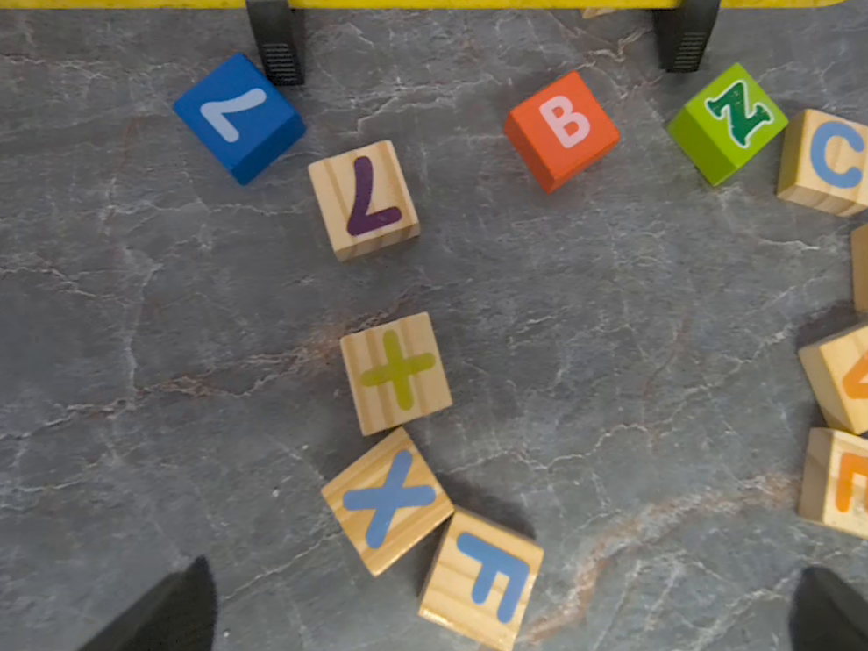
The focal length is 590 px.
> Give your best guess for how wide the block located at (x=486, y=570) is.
30 mm
